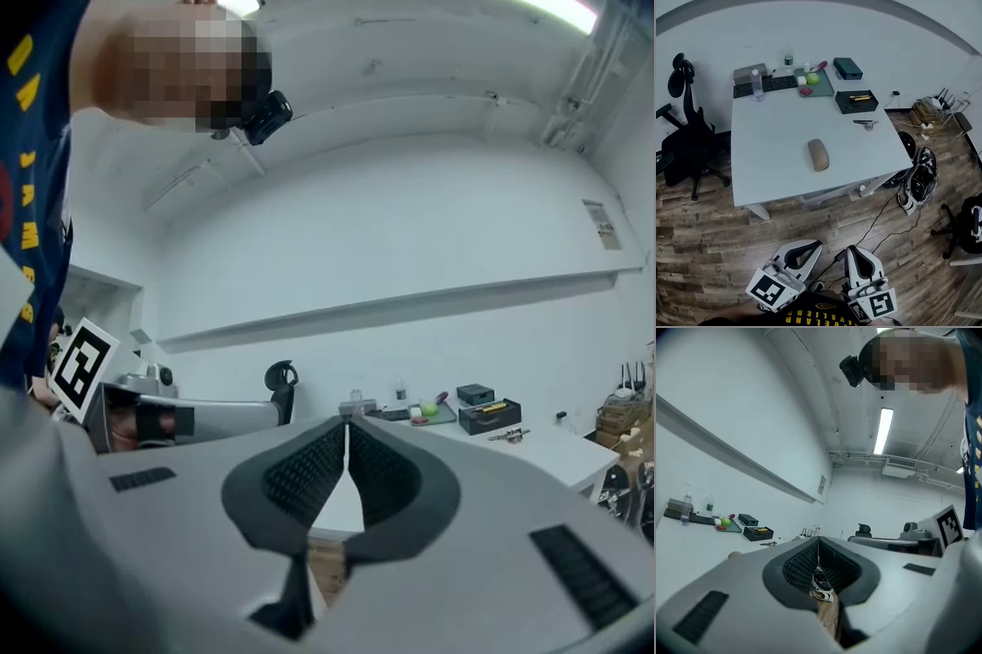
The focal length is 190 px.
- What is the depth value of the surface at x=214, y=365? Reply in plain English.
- That's 1.70 metres.
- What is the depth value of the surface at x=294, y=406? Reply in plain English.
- That's 1.42 metres.
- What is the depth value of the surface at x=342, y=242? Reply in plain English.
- That's 1.29 metres.
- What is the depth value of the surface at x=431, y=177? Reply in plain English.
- That's 1.14 metres.
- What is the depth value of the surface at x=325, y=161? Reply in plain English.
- That's 1.46 metres.
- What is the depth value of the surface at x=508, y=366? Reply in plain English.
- That's 0.96 metres.
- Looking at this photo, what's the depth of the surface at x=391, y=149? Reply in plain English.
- Depth: 1.27 metres.
